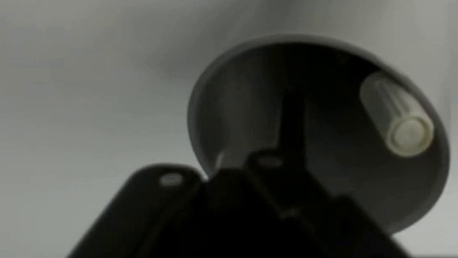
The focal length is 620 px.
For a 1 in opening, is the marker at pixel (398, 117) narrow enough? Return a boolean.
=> True
